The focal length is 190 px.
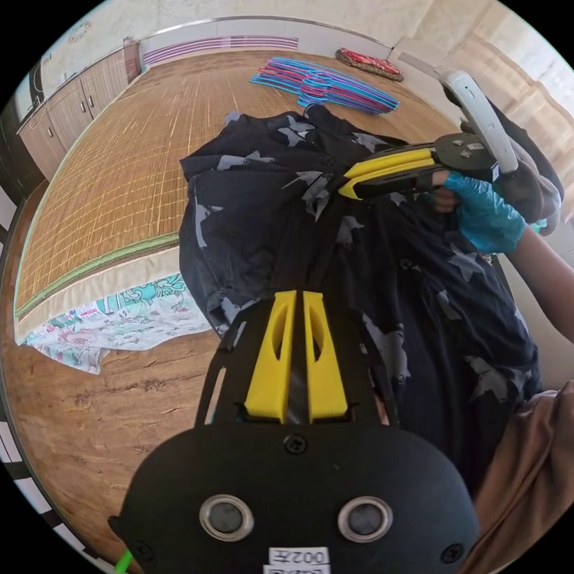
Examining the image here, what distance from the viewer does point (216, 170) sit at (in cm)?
32.2

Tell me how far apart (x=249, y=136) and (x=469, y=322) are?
0.621 metres

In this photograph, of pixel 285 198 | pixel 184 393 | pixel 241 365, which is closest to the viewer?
pixel 241 365

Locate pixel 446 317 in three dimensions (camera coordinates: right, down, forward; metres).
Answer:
(0.281, 0.052, 0.270)

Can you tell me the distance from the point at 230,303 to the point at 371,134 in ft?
1.971

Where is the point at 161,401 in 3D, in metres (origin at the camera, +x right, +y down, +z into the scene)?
(-0.690, 0.603, 0.810)

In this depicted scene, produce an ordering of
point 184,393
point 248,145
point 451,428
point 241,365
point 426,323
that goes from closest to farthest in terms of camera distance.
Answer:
point 241,365
point 451,428
point 426,323
point 248,145
point 184,393

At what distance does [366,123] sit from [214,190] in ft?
2.139

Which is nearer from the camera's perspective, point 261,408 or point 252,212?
point 261,408

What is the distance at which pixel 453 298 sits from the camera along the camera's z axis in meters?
0.289

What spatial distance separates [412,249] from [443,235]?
125 mm

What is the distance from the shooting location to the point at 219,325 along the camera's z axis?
319 millimetres

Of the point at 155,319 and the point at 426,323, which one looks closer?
the point at 426,323

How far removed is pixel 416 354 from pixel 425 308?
90 millimetres

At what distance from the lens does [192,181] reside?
309mm

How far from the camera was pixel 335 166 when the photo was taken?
0.362 metres

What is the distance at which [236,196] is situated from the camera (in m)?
0.304

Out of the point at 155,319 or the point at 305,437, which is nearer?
the point at 305,437

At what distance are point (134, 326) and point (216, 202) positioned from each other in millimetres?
365

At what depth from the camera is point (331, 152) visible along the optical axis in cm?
37.9

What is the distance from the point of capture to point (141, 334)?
0.469 meters

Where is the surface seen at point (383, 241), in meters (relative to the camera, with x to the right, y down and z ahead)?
(0.171, -0.083, 0.313)

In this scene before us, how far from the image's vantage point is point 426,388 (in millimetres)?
196
